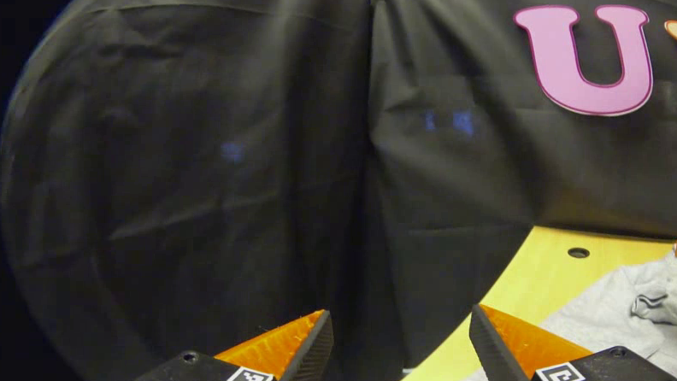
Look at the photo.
Point (395, 230) lies at roughly 73.1 cm from the camera.
In this image, the depth of point (385, 213) is roughly 73.1 cm.
Point (314, 54) and point (599, 331) are 70.7 cm apart.
The estimated depth of point (314, 54) from the camera is 46.6 cm.
